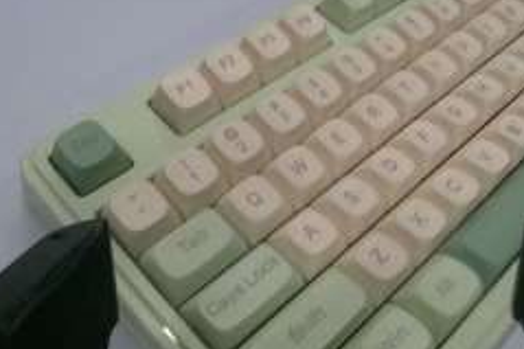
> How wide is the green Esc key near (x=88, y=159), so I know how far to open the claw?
1.9 centimetres
